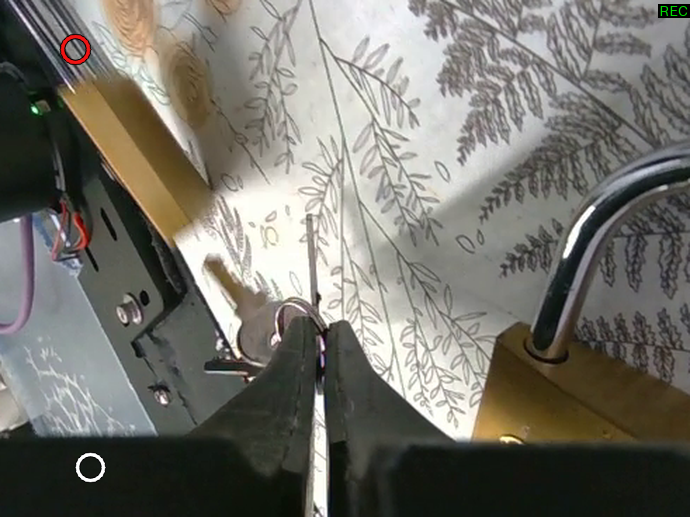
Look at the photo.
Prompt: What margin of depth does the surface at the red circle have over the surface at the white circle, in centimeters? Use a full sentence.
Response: The surface at the red circle is more remote from the camera than the surface at the white circle by 20.9 centimetres.

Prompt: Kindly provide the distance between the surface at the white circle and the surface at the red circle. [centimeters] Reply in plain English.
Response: Straight-line distance, the surface at the white circle to the surface at the red circle: 24.9 centimetres.

